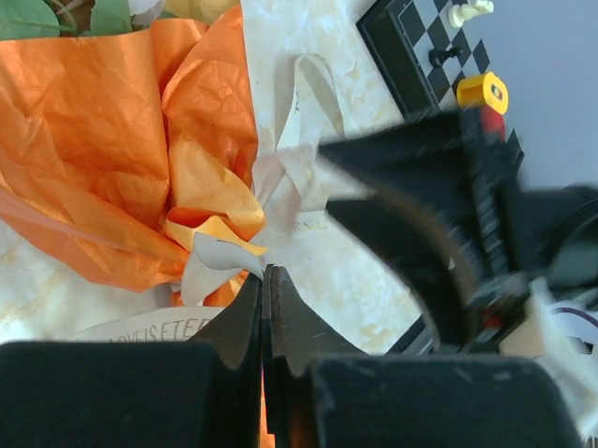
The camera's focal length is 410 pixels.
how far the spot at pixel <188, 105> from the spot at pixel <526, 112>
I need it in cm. 61.2
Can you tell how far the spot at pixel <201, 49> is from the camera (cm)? 23.0
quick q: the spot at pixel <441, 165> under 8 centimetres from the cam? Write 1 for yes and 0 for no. 0
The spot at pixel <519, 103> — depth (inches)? 26.2
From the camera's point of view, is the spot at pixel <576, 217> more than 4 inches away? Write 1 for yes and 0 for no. 1
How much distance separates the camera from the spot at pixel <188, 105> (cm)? 24.0
